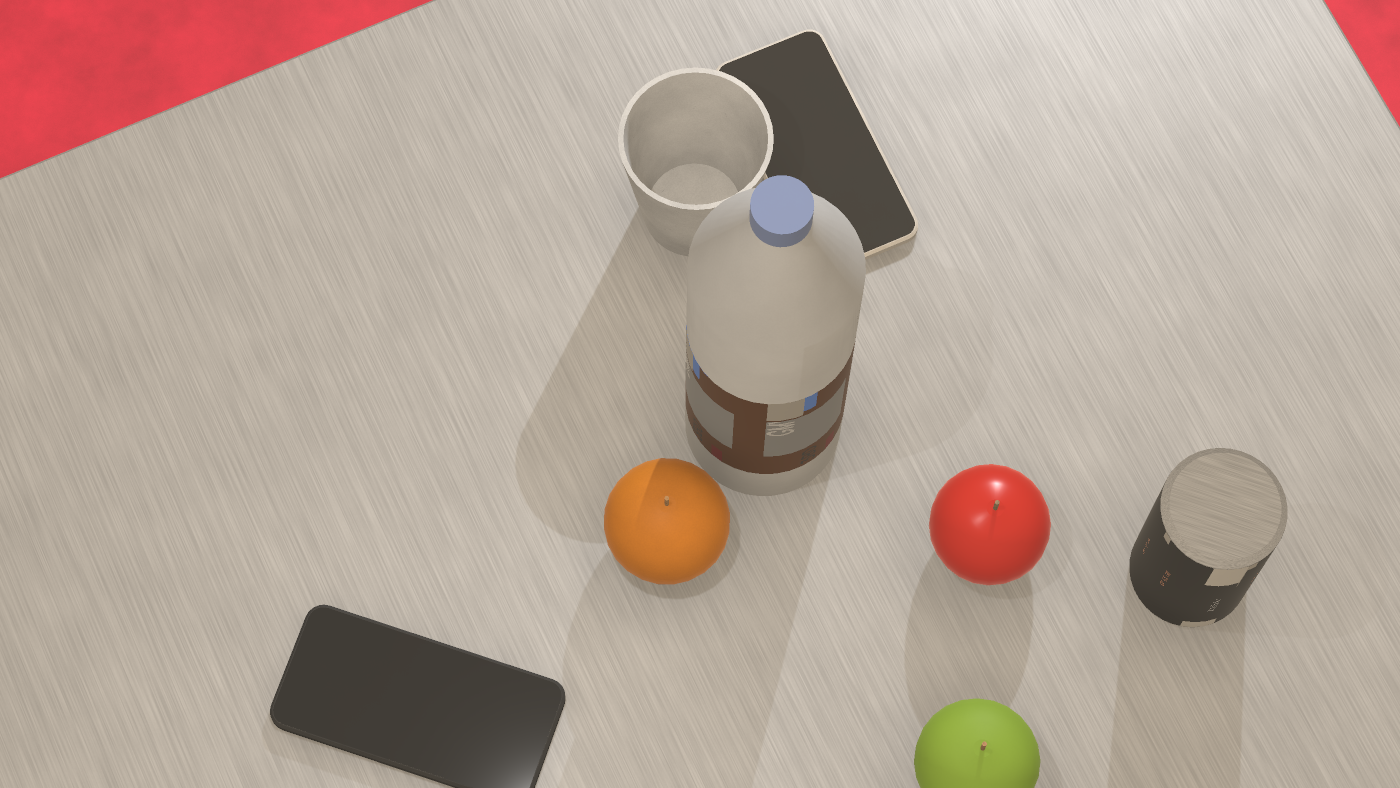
Input: Is the can near (1207, 537) out past 75 centimeters from the camera?
Output: Yes
Input: Quick one: depth of the cup near (692, 149)? Roughly is fine.
Output: ~174 centimeters
Input: Tell me the distance between the camera and the bottle near (770, 336). Roughly is fine.
Output: ~147 centimeters
Input: What's the z-distance of the phone near (416, 703) from the camera? Roughly is fine.
Output: ~164 centimeters
Input: What distance is the spot at (666, 238) from the camera at? Roughly is fine.
Output: ~172 centimeters
Input: The spot at (1171, 592) is how far from the camera? Roughly is fine.
Output: ~162 centimeters
Input: I'd like the distance from the camera to the spot at (466, 724). Roughly is fine.
Output: ~164 centimeters
Input: As seen in the photo, which lies farther from the camera: the spot at (327, 430) or the spot at (781, 216)?
Output: The spot at (327, 430)
